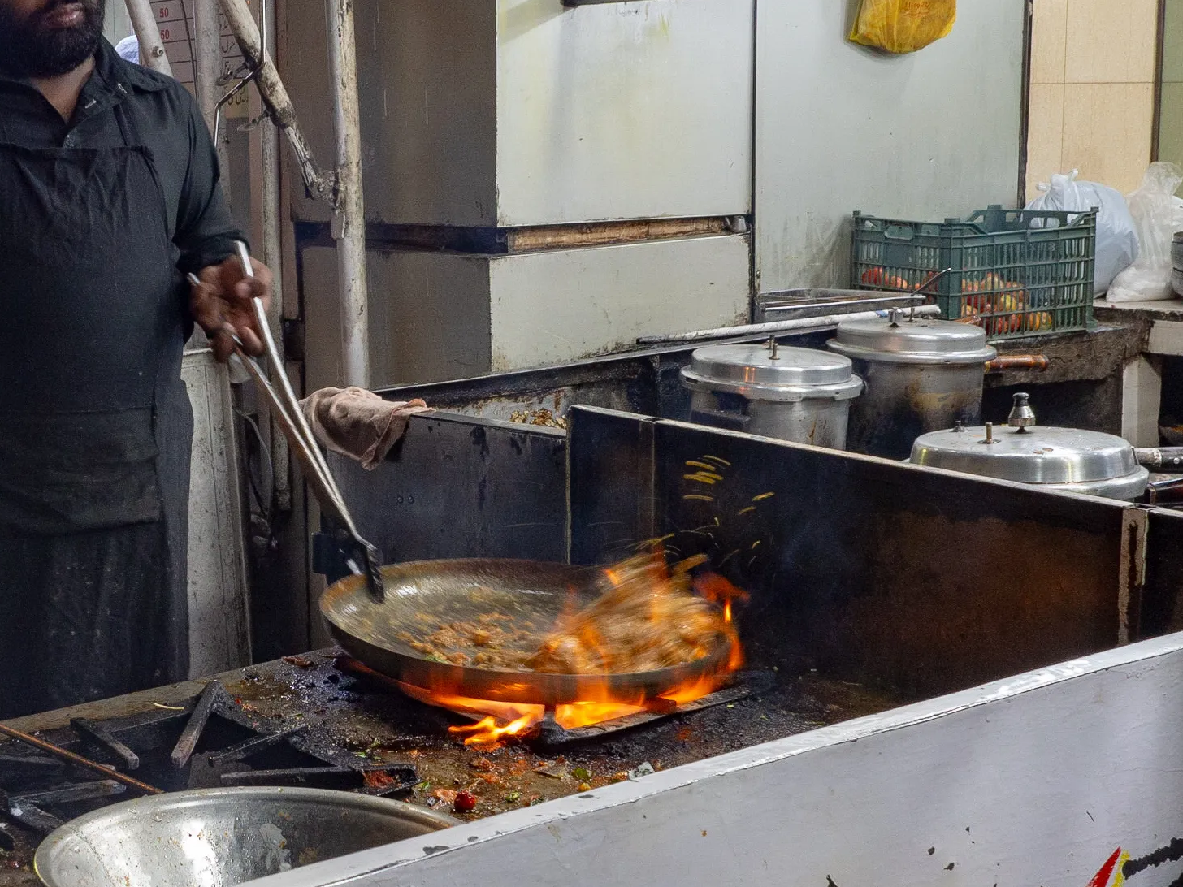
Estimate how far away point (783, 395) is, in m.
2.910
